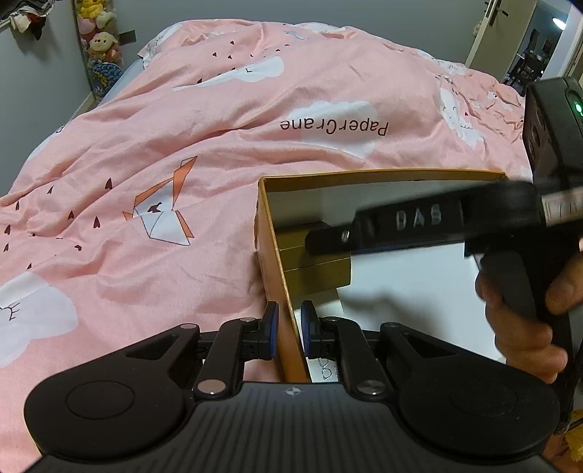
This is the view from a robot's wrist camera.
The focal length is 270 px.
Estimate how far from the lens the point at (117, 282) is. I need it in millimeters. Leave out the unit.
224
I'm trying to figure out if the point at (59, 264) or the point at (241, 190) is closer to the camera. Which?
point at (59, 264)
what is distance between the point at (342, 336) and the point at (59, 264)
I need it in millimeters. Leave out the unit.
290
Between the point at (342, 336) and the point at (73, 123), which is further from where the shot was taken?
point at (73, 123)
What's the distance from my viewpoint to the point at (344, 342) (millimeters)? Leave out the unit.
88
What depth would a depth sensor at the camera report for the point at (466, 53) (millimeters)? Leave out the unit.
1289
